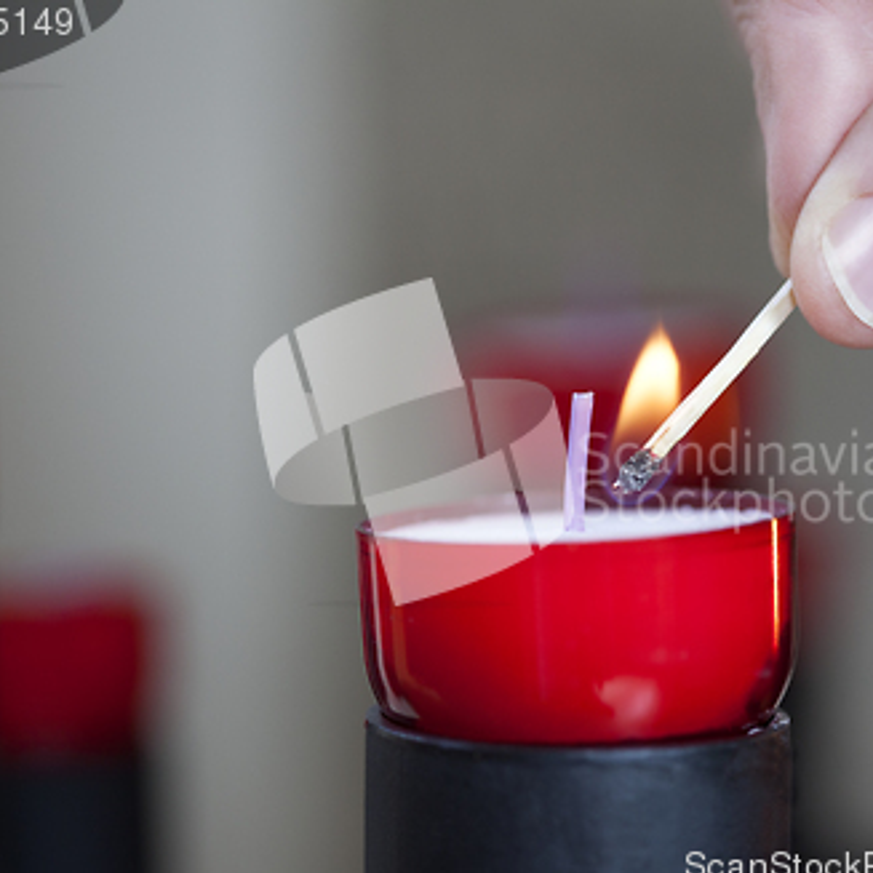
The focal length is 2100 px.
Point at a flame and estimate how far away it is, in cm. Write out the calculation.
Position in the image: (650, 388)
Opposite edges: (631, 439), (666, 332)
Apparent span = sqrt((666 - 631)**2 + (439 - 332)**2) = 113 px
Physical span ~ 1.5 cm
Distance = focal length * physical span / apparent span = 2100 * 1.5 / 113 = 27.9 cm
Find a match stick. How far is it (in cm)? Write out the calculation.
Position in the image: (706, 393)
Opposite edges: (620, 492), (791, 281)
Apparent span = sqrt((791 - 620)**2 + (492 - 281)**2) = 272 px
Physical span ~ 3.3 cm
Distance = focal length * physical span / apparent span = 2100 * 3.3 / 272 = 25.5 cm
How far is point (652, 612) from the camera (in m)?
0.233
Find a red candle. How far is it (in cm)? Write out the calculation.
Position in the image: (588, 626)
Opposite edges: (369, 642), (791, 610)
Apparent span = sqrt((791 - 369)**2 + (642 - 610)**2) = 423 px
Physical span ~ 4.8 cm
Distance = focal length * physical span / apparent span = 2100 * 4.8 / 423 = 23.8 cm
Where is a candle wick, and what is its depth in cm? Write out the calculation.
Position in the image: (577, 460)
Opposite edges: (572, 529), (583, 393)
Apparent span = sqrt((583 - 572)**2 + (529 - 393)**2) = 136 px
Physical span ~ 1.6 cm
Distance = focal length * physical span / apparent span = 2100 * 1.6 / 136 = 24.7 cm
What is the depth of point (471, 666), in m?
0.236
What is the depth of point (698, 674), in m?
0.237
